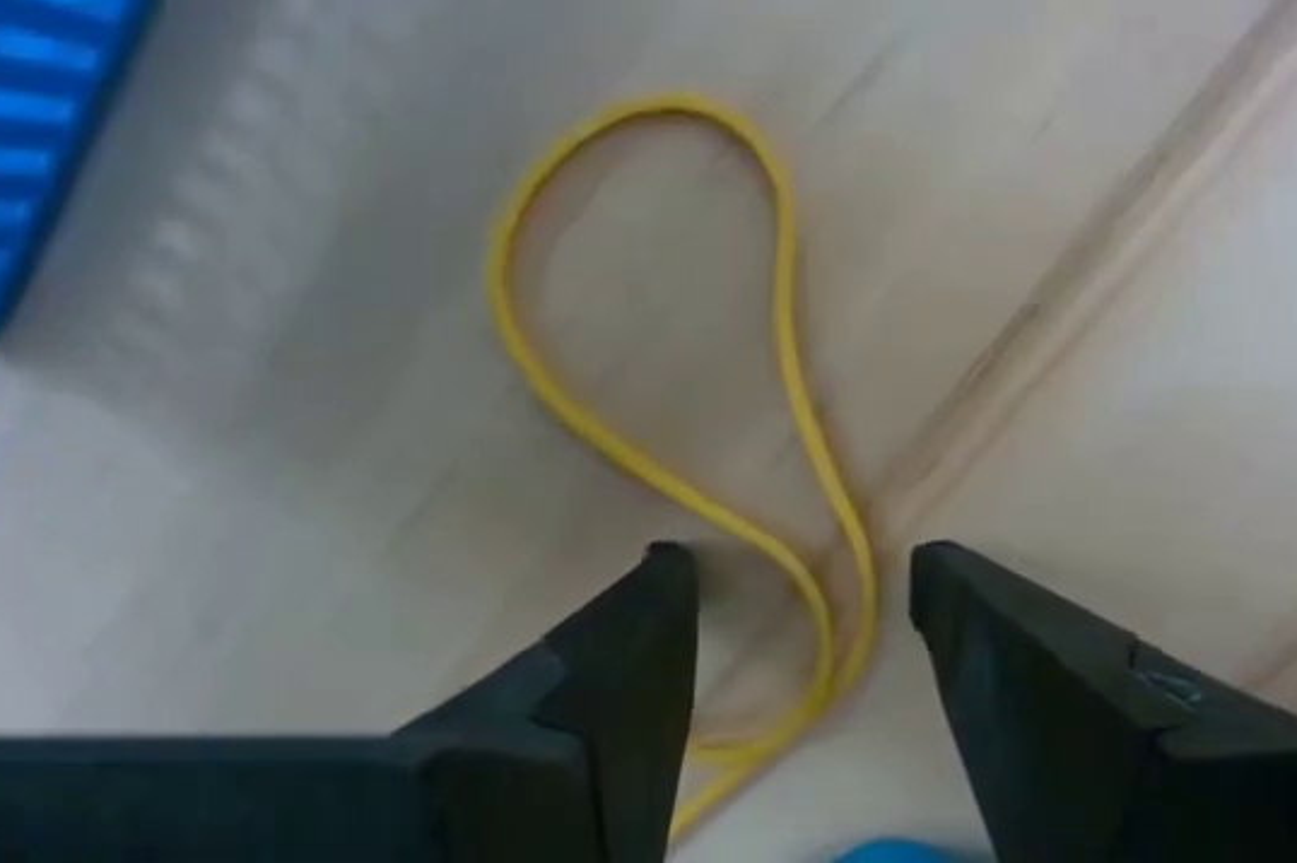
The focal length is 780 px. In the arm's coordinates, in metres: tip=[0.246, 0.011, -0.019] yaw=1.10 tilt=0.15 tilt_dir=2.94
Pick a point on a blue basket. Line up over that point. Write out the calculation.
Blue basket: pixel (49, 42)
Where the gripper would land: (816, 572)
Offset right in the image ≈ -0.084 m
Offset up in the image ≈ 0.066 m
Image right, in the arm's axes = (cos(yaw), sin(yaw)) = (cos(1.10), sin(1.10)) = (0.454, 0.891)
Image up, in the arm's axes = (-sin(yaw), cos(yaw)) = (-0.891, 0.454)
Move = offset right × image right + offset up × image up = -0.084 × (0.454, 0.891) + 0.066 × (-0.891, 0.454) = (-0.097, -0.045) m
New position = tip + move = (0.246, 0.011) + (-0.097, -0.045) = (0.149, -0.034) m
Length of the move = √((-0.097)² + (-0.045)²) = 0.107 m
Already lined up (within 0.02 m)? 0.107 ≥ 0.02, so no
